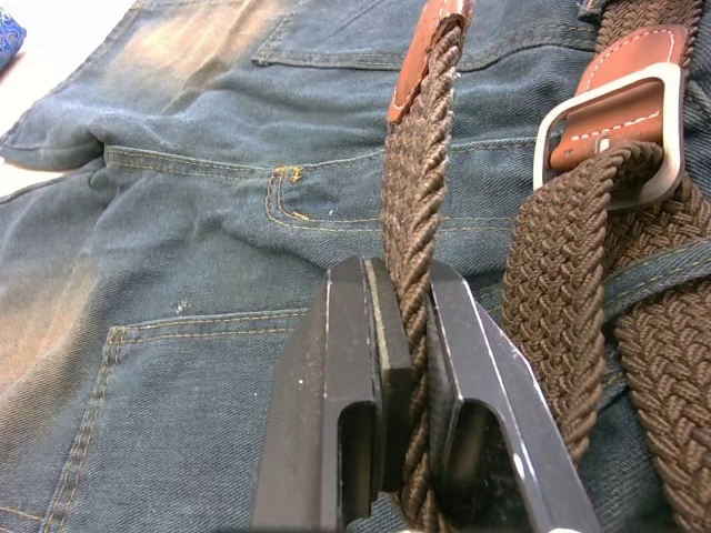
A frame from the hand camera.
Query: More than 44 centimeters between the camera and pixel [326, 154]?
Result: No
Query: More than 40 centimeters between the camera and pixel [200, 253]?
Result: No
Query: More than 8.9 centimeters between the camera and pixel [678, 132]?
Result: Yes
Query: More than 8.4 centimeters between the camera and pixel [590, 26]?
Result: Yes
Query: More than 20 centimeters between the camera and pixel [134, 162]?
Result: Yes
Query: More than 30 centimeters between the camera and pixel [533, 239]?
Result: No
